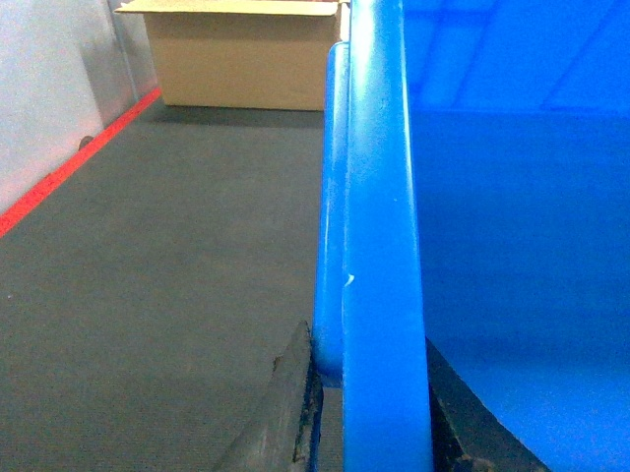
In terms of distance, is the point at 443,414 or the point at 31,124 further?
the point at 31,124

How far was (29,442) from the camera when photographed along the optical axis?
0.332 m

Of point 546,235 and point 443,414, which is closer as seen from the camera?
point 443,414

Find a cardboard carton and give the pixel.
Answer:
(247, 59)

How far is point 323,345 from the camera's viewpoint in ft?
0.260

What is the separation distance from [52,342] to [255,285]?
0.730 ft

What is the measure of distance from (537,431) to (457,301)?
0.261 feet

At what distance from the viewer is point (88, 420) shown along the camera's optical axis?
1.141ft

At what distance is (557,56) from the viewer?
0.787ft

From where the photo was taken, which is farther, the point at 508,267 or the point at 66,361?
the point at 66,361

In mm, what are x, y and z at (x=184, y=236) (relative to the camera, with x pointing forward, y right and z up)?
(578, -204, 13)

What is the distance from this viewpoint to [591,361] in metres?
0.227

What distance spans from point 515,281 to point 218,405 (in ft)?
0.895

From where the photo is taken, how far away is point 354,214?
0.080m

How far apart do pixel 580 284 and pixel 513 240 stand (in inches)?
1.88

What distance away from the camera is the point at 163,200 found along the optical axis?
66.6cm

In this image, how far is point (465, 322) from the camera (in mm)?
237

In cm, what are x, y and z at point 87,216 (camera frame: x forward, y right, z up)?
(62.2, -37.4, 4.5)
